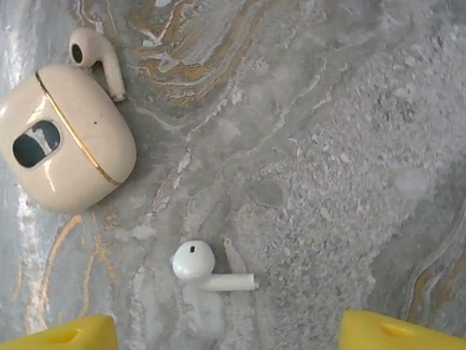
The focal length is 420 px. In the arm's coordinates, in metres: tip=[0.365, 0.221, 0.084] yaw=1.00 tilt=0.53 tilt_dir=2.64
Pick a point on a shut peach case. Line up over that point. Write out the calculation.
Shut peach case: pixel (65, 138)
Spot straight below the gripper: (233, 278)
Error right in the image: about -0.057 m
Error up in the image: about 0.052 m
Image right, in the arm's axes = (cos(yaw), sin(yaw)) = (cos(1.00), sin(1.00)) = (0.540, 0.841)
Image up, in the arm's axes = (-sin(yaw), cos(yaw)) = (-0.841, 0.540)
Move = error right * image right + error up * image up = -0.057 * (0.540, 0.841) + 0.052 * (-0.841, 0.540) = (-0.075, -0.020) m
Target = tip + move = (0.365, 0.221) + (-0.075, -0.020) = (0.290, 0.201) m
Length of the move = sqrt((-0.075)^2 + (-0.020)^2) = 0.078 m
Lined up to begin with (within 0.02 m)? 0.078 >= 0.02, so no
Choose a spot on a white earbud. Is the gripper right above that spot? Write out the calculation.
White earbud: pixel (207, 269)
Spot straight below the gripper: (233, 278)
Error right in the image: about -0.010 m
Error up in the image: about 0.004 m
Image right, in the arm's axes = (cos(yaw), sin(yaw)) = (cos(1.00), sin(1.00)) = (0.540, 0.841)
Image up, in the arm's axes = (-sin(yaw), cos(yaw)) = (-0.841, 0.540)
Move = error right * image right + error up * image up = -0.010 * (0.540, 0.841) + 0.004 * (-0.841, 0.540) = (-0.009, -0.006) m
Target = tip + move = (0.365, 0.221) + (-0.009, -0.006) = (0.356, 0.215) m
Length of the move = sqrt((-0.009)^2 + (-0.006)^2) = 0.011 m
Lined up (within 0.02 m)? 0.011 < 0.02, so yes
